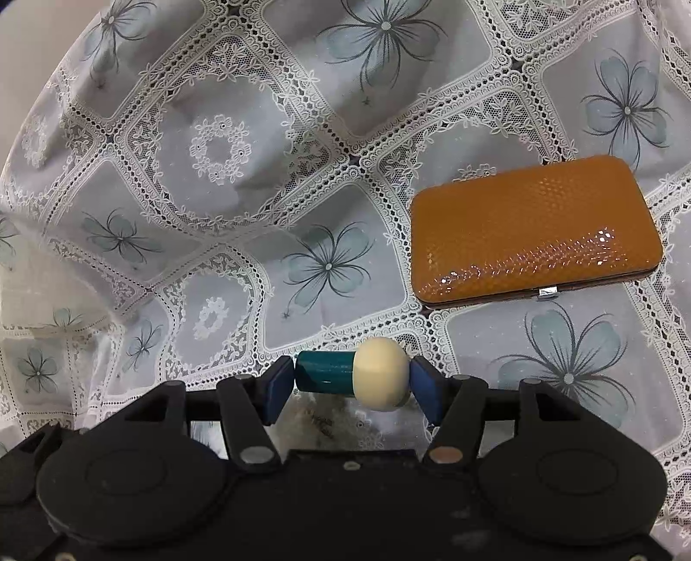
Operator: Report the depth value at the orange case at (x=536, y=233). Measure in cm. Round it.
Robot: It's roughly 16 centimetres from the lens.
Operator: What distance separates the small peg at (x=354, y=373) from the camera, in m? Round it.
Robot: Looks like 0.14 metres.
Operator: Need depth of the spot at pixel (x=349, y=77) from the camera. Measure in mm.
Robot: Approximately 154 millimetres.
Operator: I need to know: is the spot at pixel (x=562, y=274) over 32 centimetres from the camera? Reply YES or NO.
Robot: NO
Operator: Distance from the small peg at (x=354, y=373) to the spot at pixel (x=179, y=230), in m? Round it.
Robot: My estimate is 0.16 metres.
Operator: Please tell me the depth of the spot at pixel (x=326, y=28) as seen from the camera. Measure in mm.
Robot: 141 millimetres.
